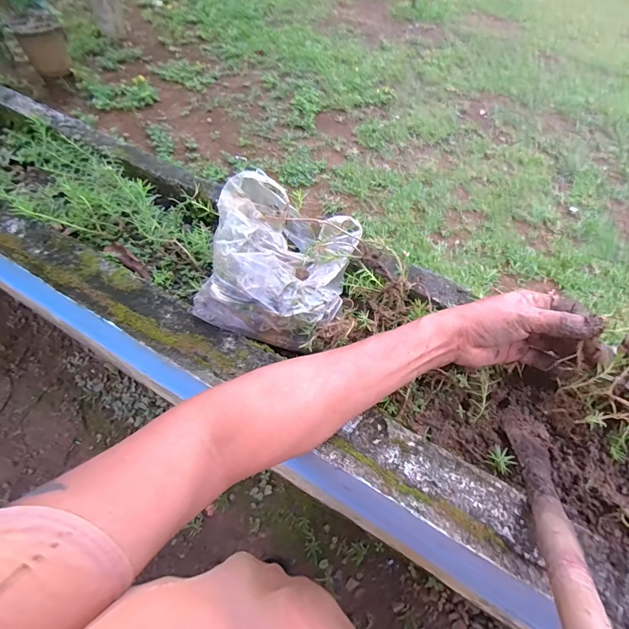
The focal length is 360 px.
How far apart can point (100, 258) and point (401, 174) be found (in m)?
1.474

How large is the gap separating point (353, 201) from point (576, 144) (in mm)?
1222

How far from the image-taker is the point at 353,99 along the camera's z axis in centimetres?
200.9

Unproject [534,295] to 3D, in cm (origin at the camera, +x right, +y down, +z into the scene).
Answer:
(20.4, -1.8, 33.0)

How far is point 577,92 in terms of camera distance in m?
2.046

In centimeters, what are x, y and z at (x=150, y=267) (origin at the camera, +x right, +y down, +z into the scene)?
(-22.6, -6.5, 50.5)

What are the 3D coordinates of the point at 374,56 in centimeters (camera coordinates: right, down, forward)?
(38.8, -167.7, 232.2)

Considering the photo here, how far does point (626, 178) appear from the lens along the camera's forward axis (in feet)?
5.295

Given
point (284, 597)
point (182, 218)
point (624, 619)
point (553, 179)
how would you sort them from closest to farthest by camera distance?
1. point (624, 619)
2. point (284, 597)
3. point (182, 218)
4. point (553, 179)

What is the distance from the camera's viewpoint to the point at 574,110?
1941 millimetres

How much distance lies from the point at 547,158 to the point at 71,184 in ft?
6.464

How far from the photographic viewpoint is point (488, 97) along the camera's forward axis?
2019 millimetres

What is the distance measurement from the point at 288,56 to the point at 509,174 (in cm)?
158.8

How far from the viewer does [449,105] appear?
6.509 feet

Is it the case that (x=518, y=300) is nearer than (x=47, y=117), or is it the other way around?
(x=518, y=300)

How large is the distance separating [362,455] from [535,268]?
51.07 inches

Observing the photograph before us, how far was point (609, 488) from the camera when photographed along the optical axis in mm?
370

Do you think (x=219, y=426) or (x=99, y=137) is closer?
(x=219, y=426)

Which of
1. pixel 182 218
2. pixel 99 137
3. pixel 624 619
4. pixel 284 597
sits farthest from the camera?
pixel 99 137

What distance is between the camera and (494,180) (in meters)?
1.627

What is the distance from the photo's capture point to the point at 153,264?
51.1 cm

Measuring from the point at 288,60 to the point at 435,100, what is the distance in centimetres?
95.9

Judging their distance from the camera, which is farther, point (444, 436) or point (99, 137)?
point (99, 137)
